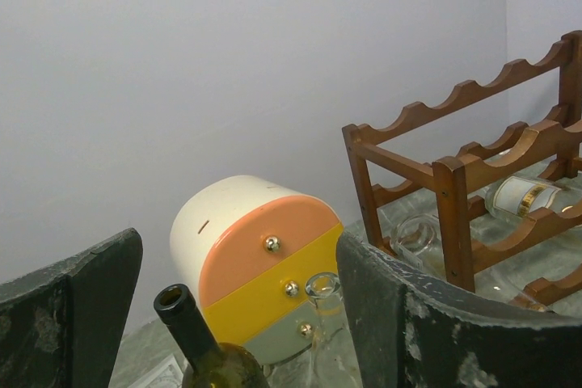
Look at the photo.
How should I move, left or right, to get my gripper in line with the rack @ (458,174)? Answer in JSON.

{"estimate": "right"}

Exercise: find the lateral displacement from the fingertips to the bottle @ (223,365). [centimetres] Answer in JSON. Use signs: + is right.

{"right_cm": -1.8}

